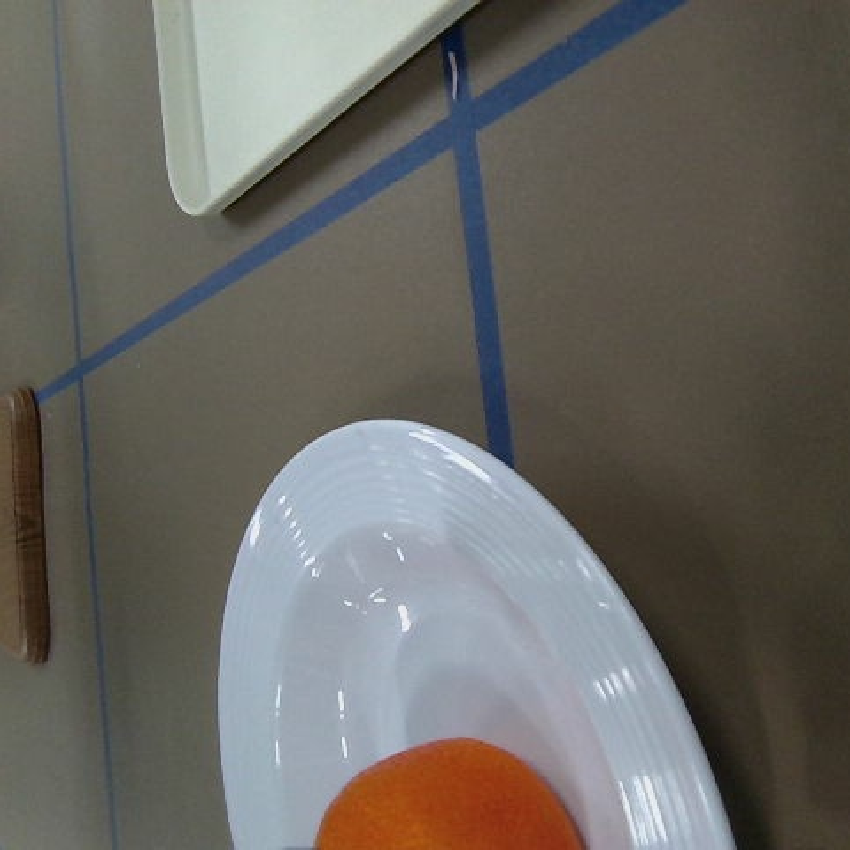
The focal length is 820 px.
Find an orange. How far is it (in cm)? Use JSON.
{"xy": [457, 792], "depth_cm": 20.8}
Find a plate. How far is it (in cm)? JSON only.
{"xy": [415, 597], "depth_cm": 25.2}
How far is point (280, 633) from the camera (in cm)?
28.7
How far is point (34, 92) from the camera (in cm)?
60.6
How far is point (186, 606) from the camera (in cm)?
42.7
